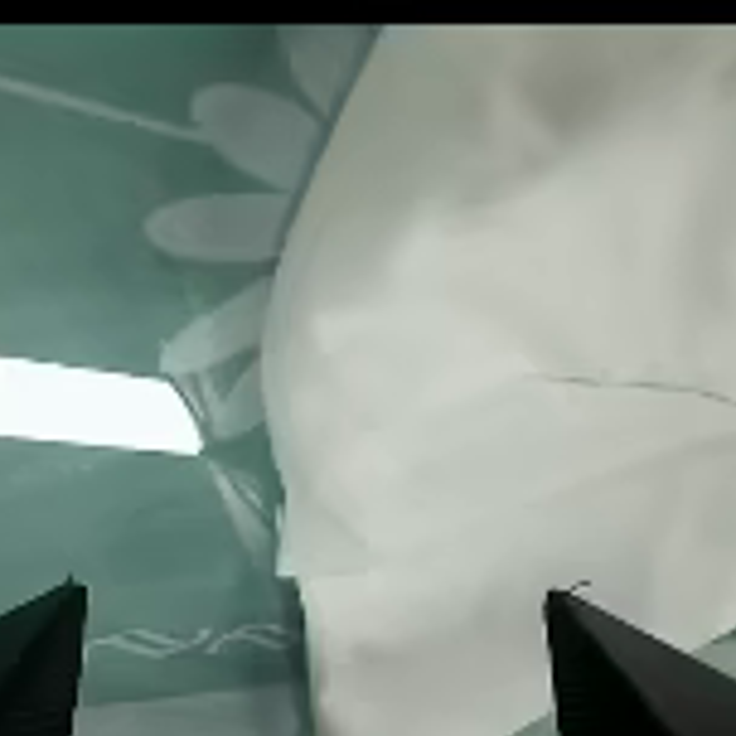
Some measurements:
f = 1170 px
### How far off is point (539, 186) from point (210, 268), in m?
Somewhere around 0.08 m.

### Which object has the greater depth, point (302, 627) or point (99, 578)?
The farther one is point (302, 627).

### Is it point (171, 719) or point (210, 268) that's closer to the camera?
I'd say point (210, 268).

